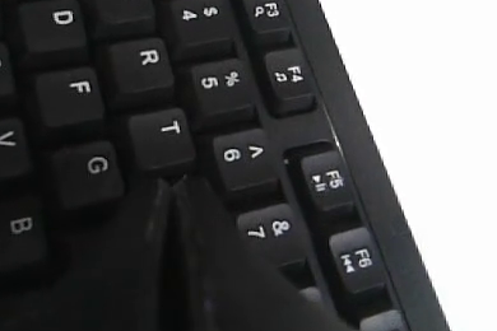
The camera depth at the keyboard at pixel x=33, y=7 is 15.1cm.
Compared with the fingertips, the keyboard at pixel x=33, y=7 sits off to the side by 3.2cm to the left.
